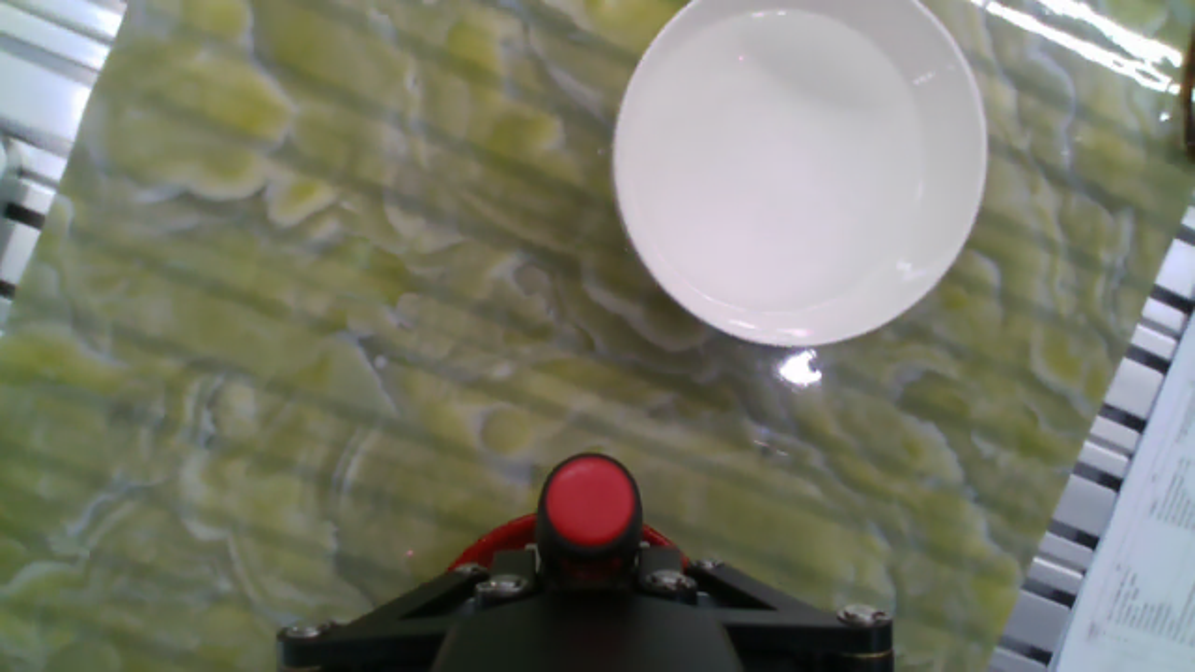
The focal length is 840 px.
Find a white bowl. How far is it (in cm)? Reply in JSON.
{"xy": [803, 129], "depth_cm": 46.3}
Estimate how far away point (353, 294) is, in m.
0.463
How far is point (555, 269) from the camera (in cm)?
47.5
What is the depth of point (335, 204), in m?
0.457
